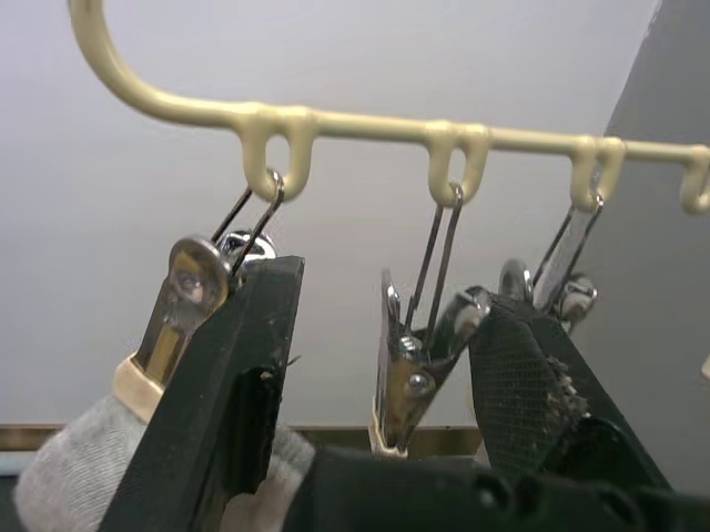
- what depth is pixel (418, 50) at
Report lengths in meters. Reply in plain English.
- Roughly 0.500 m.
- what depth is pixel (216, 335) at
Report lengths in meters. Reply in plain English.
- Roughly 0.072 m.
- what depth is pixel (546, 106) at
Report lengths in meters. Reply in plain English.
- Roughly 0.563 m.
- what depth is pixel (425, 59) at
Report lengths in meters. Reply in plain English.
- Roughly 0.506 m.
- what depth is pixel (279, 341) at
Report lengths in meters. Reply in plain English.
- Roughly 0.069 m.
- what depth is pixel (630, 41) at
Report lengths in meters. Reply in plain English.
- Roughly 0.539 m.
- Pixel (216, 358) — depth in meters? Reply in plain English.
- Close to 0.067 m.
